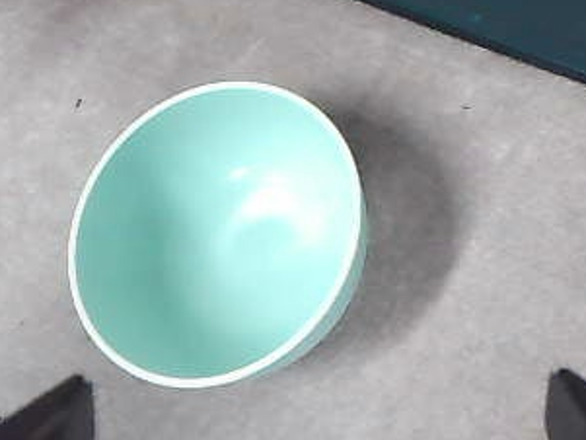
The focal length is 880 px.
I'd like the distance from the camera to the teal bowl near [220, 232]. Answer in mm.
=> 380 mm
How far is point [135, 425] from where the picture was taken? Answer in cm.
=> 37.5 cm
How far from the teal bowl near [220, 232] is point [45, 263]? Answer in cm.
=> 9.5 cm
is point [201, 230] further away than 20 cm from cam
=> yes
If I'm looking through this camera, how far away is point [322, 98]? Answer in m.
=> 0.393 m
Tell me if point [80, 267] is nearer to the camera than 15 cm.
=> no
